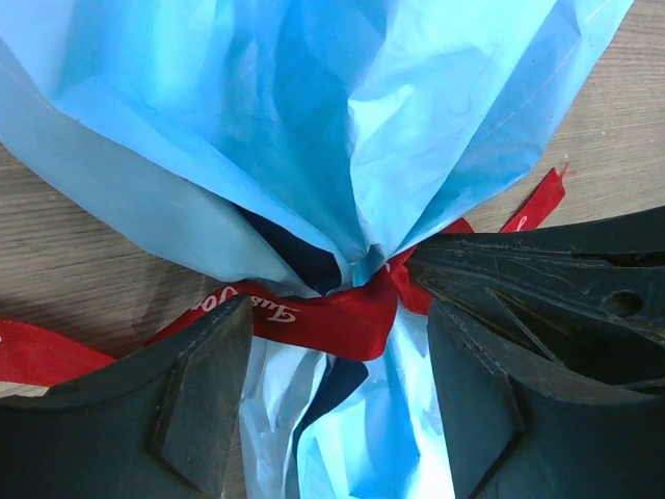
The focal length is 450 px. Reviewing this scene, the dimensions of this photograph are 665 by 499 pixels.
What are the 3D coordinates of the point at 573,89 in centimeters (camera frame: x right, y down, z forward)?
(8.6, -5.7, 15.6)

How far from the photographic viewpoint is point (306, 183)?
12.5 centimetres

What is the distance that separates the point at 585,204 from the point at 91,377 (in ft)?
1.078

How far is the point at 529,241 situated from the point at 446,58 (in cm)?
7.2

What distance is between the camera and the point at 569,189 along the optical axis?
0.981 ft

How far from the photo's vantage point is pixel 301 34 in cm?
11.1

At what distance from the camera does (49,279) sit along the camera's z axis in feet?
0.482

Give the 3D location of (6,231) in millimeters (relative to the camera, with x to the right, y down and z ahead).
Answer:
(-98, -5, 137)

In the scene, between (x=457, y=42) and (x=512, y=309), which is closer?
(x=457, y=42)

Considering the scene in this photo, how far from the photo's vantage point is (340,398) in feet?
0.509

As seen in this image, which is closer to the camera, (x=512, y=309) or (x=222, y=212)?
(x=222, y=212)

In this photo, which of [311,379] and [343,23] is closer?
[343,23]

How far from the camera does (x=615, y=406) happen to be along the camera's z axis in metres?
0.046

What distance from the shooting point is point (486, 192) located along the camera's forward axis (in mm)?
157

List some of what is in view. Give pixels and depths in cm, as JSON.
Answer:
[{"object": "red ribbon", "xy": [331, 317], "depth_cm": 13.3}]

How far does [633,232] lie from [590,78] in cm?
19.7

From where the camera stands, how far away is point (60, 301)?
15.0cm

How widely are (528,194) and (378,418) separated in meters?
0.170
